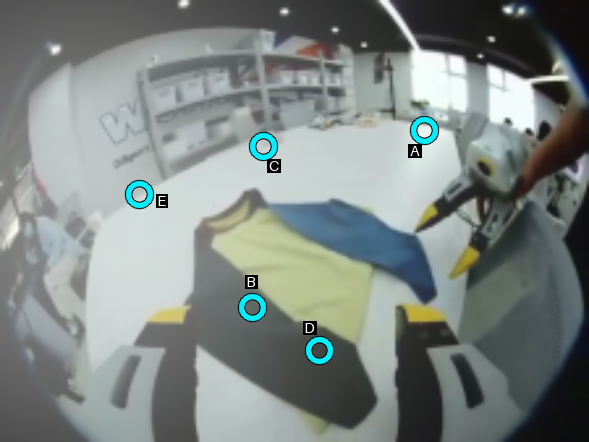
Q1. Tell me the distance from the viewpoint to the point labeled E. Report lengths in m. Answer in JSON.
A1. {"estimate_m": 1.856}

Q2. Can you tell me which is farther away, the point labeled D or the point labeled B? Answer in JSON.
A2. {"estimate": "point labeled B"}

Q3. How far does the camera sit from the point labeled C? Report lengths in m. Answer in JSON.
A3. {"estimate_m": 1.016}

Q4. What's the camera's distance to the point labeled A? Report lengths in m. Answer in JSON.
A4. {"estimate_m": 1.204}

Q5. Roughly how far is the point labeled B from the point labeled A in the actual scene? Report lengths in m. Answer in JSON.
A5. {"estimate_m": 1.669}

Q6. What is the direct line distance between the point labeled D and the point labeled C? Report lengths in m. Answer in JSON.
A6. {"estimate_m": 1.024}

